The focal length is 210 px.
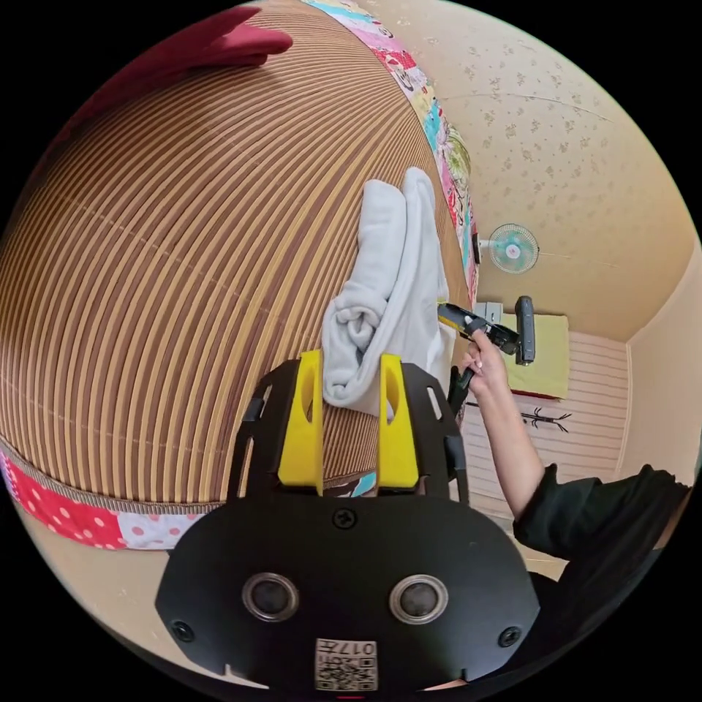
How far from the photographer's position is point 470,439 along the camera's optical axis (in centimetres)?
242.9

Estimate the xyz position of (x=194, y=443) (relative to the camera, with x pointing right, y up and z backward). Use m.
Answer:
(-0.107, -0.057, -0.105)

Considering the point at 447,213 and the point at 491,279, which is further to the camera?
the point at 491,279

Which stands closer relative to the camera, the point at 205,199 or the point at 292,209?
the point at 205,199

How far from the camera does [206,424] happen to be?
0.369 ft

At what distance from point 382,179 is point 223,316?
0.980 feet

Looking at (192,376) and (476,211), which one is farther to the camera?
(476,211)

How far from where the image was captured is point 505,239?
117.5cm

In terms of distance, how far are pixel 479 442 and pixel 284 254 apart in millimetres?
3066

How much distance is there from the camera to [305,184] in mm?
145

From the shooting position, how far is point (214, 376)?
0.380 ft

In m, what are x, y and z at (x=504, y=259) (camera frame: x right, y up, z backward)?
(1.191, 0.793, -1.277)

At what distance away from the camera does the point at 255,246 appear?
12.5cm

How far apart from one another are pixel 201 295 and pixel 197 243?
3.3 centimetres

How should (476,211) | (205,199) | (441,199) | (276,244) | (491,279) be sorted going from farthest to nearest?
(491,279) > (476,211) > (441,199) > (276,244) > (205,199)

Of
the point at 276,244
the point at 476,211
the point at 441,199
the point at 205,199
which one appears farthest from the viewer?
the point at 476,211

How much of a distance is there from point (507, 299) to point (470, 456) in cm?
215.7

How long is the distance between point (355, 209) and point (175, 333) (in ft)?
0.723

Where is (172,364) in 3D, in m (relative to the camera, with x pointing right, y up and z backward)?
(-0.108, -0.004, -0.092)

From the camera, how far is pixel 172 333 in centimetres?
9.1

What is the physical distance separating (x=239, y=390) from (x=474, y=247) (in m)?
1.846

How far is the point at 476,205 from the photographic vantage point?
1.240 metres

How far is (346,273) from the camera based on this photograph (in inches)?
8.14
